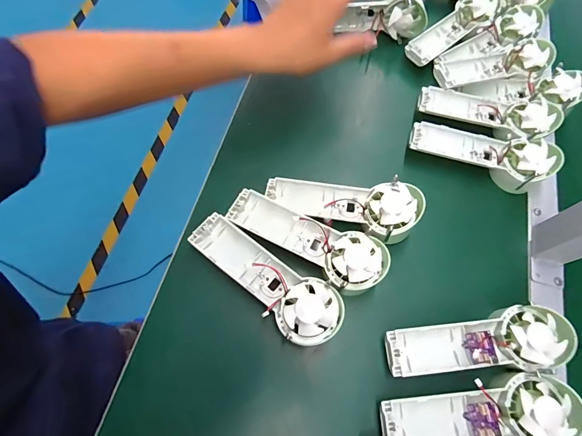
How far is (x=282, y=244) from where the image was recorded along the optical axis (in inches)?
14.21

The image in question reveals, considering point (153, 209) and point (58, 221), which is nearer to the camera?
point (58, 221)

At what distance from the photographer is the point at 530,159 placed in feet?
1.24

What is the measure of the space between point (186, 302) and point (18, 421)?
20.9cm

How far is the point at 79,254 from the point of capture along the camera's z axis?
1021 mm

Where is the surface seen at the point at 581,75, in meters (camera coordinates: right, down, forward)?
(0.386, -0.190, 0.412)

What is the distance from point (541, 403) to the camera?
278mm

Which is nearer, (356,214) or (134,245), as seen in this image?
(356,214)

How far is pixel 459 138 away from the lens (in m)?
0.41

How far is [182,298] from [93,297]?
86.7 centimetres

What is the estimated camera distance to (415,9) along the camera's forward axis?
18.41 inches

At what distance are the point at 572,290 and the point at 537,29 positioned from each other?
0.37 metres

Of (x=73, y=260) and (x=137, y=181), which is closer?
(x=73, y=260)

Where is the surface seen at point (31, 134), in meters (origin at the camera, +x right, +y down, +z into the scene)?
(-0.223, -0.073, 0.318)

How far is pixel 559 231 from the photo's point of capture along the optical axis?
0.34 meters

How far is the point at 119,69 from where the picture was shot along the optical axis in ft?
1.07

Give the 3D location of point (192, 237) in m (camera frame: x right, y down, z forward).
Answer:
(-0.100, 0.021, 0.362)

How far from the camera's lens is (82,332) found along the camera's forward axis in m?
0.45

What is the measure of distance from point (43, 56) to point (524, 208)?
0.54 metres

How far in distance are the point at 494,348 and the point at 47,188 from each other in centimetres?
92.6

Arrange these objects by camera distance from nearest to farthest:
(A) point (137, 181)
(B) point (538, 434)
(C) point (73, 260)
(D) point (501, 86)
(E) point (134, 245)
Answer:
(B) point (538, 434)
(D) point (501, 86)
(C) point (73, 260)
(E) point (134, 245)
(A) point (137, 181)

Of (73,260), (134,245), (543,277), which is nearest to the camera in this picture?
(543,277)
